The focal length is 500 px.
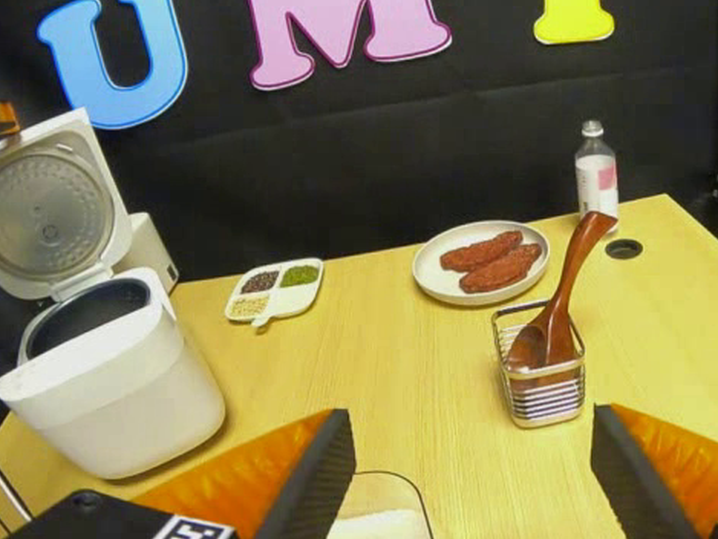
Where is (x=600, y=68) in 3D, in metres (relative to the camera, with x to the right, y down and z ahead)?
(0.435, -0.417, 0.748)

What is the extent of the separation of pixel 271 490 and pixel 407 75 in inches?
32.05

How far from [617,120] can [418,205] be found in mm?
436

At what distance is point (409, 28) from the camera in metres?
0.737

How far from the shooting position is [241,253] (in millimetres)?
991

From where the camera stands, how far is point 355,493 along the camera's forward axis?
430 mm

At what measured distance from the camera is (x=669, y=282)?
53.9cm

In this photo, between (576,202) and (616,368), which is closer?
(616,368)

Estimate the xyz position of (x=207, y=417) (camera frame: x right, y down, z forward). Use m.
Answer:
(-0.176, 0.189, 0.510)

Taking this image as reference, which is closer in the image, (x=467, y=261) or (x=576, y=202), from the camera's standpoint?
(x=467, y=261)

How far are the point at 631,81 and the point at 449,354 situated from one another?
0.677m

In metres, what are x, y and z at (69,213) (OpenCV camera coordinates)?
(-0.409, -0.067, 0.590)

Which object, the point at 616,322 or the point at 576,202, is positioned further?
the point at 576,202

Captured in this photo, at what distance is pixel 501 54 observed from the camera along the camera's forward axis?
752mm

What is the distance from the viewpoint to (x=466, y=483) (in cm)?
40.7

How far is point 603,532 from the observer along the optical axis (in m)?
0.309

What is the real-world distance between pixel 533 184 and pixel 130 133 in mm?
794

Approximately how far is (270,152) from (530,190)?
19.84 inches

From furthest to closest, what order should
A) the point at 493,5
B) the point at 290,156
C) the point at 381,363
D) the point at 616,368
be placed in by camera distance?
the point at 290,156, the point at 493,5, the point at 381,363, the point at 616,368

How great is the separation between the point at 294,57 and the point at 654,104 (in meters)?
0.697

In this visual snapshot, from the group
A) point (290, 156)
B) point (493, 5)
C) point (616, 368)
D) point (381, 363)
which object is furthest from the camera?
point (290, 156)

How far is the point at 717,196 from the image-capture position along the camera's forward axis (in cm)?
88.1

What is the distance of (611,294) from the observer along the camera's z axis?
1.845 feet
